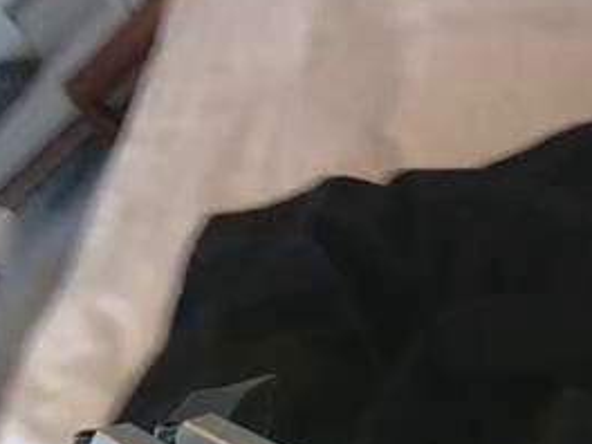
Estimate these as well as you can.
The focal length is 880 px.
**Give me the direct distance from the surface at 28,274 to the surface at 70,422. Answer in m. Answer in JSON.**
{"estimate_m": 3.014}

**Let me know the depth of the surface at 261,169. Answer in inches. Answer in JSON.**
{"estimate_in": 25.3}

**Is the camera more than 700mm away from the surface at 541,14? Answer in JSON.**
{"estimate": false}

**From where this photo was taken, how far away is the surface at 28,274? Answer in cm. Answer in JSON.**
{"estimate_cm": 354.4}

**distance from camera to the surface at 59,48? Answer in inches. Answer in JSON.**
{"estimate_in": 150.0}

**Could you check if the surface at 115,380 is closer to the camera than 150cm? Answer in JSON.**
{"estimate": true}

